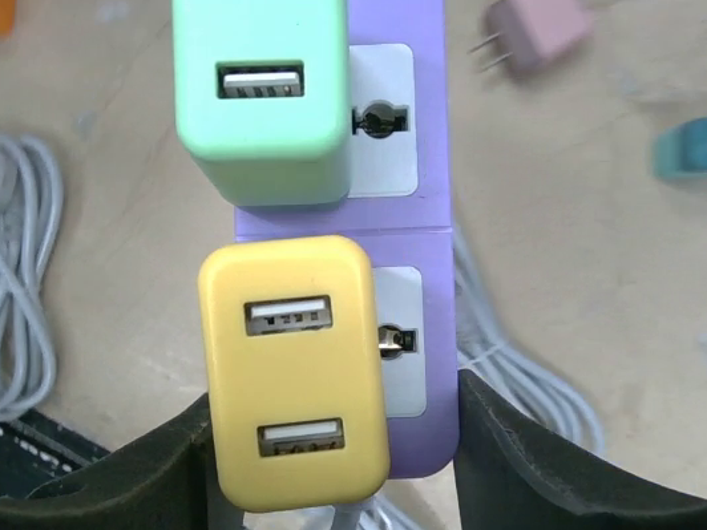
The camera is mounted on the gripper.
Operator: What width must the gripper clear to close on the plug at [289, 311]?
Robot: about 0.028 m
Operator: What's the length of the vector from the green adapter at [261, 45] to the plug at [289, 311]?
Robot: about 0.040 m
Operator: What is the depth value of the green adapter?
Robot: about 0.086 m
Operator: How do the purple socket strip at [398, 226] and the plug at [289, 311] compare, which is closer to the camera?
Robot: the plug
